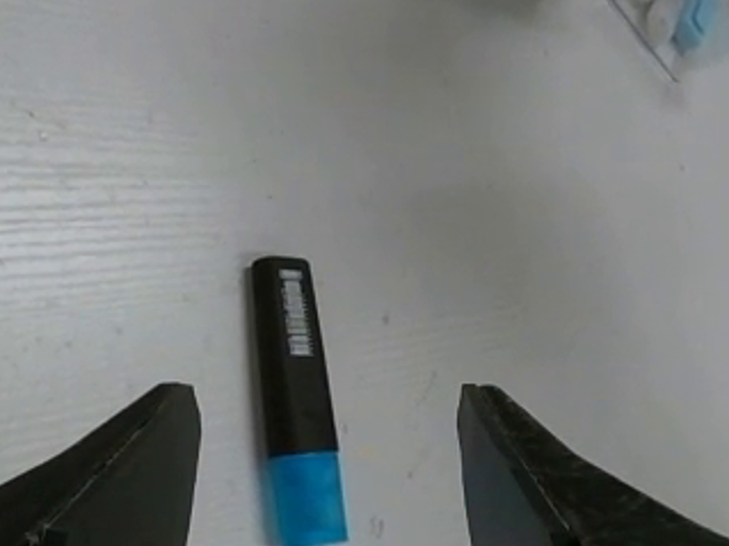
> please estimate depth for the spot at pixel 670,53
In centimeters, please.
56.4 cm
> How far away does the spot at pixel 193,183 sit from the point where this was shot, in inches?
12.9 in
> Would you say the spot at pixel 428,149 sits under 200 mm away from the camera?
no
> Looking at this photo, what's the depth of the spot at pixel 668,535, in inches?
3.2 in
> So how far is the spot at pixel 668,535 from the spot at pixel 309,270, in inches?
10.3 in
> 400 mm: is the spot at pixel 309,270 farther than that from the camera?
no
